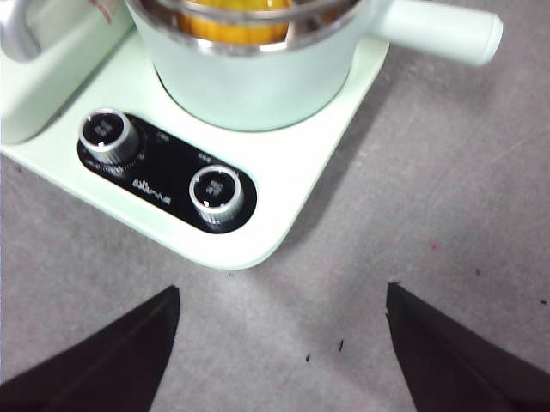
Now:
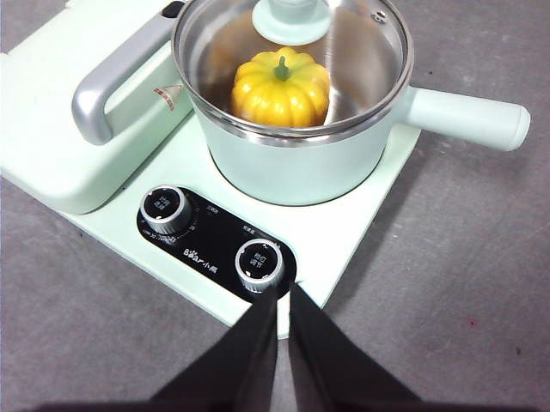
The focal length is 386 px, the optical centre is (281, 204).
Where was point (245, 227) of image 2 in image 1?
[200, 155]
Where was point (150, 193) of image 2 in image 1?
[89, 118]
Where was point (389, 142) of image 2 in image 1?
[355, 62]
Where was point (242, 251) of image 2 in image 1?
[197, 180]
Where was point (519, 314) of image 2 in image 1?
[479, 237]
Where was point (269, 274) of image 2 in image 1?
[227, 202]
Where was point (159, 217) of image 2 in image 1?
[101, 144]
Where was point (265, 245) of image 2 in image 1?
[221, 173]
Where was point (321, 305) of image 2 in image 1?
[284, 234]
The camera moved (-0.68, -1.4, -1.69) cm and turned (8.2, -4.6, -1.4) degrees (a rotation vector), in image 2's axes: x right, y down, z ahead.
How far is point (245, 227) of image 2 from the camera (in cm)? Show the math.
In image 1: (200, 155)
Lens distortion: small
Corrected for the turn = (200, 155) rotated by (-8.2, 4.6, 1.4) degrees = (233, 209)
Parallax in y = 209 - 227 = -18 px
Pixels from centre = 209 - 204 = 5 px
Depth = (focal length * move down - pixels from centre * move ahead) / parallax = (386 * (-1.4) - 5 * (-1.69)) / (-18) = (-540.4 - (-8.45)) / (-18) = -531.95 / (-18) = 29.6 cm
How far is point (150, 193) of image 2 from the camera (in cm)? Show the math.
In image 1: (89, 118)
Lens distortion: small
Corrected for the turn = (89, 118) rotated by (-8.2, 4.6, 1.4) degrees = (131, 173)
Parallax in y = 173 - 193 = -20 px
Pixels from centre = 173 - 204 = -31 px
Depth = (focal length * move down - pixels from centre * move ahead) / parallax = (386 * (-1.4) - (-31) * (-1.69)) / (-20) = (-540.4 - 52.39) / (-20) = -592.79 / (-20) = 29.6 cm
